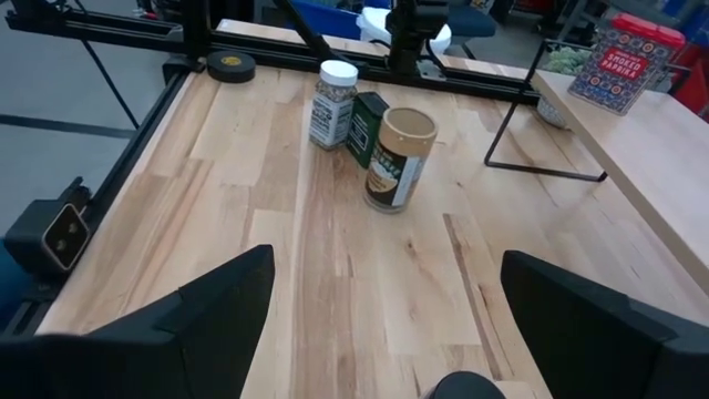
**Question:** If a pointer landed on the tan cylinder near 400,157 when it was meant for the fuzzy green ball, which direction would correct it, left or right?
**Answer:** right

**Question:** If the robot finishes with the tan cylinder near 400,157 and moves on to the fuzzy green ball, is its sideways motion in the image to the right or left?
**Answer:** right

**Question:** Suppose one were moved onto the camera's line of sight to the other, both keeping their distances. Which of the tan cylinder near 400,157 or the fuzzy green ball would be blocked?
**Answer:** the fuzzy green ball

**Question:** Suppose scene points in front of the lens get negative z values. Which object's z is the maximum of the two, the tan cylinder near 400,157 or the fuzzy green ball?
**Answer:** the tan cylinder

